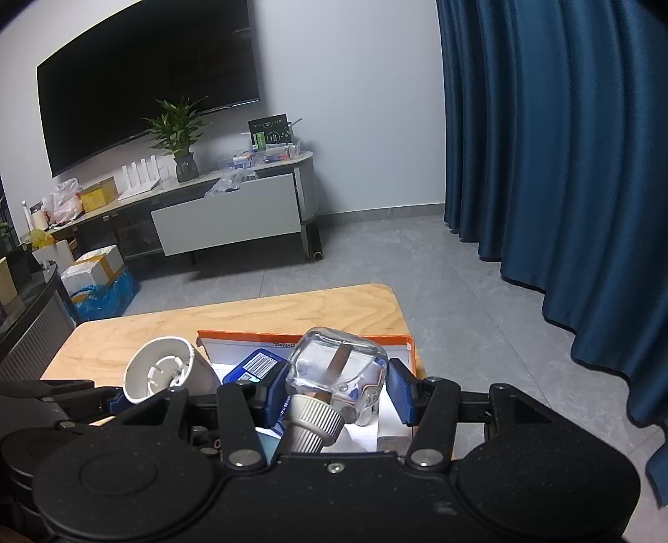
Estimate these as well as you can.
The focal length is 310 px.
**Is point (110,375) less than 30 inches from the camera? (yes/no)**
Yes.

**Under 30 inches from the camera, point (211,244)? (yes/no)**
No.

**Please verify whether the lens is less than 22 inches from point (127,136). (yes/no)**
No.

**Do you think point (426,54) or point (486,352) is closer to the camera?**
Point (486,352).

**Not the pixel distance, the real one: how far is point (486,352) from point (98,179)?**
75.8 inches.

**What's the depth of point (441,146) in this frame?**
53.8 inches.

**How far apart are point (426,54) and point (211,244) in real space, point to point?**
51.0 inches.

